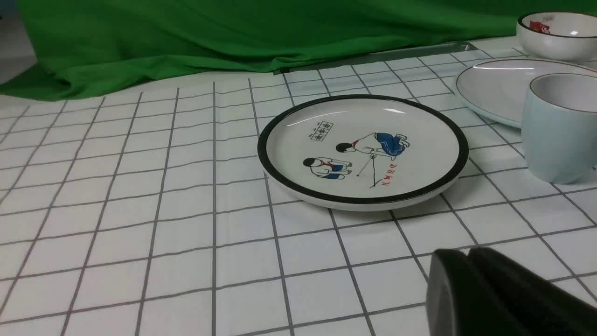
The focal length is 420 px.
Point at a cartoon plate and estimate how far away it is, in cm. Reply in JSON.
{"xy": [361, 152], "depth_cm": 39.8}
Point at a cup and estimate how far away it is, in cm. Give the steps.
Pixel: (565, 154)
Edges: (559, 73), (559, 183)
Size in the image = 183 − 73 = 110 px
Physical size ≈ 9.2 cm
Distance from the camera = focal length × physical size ÷ size in the image = 420 × 9.2 ÷ 110 = 35.1 cm
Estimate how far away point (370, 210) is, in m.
0.317
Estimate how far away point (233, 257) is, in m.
0.305
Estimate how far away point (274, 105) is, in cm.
49.7
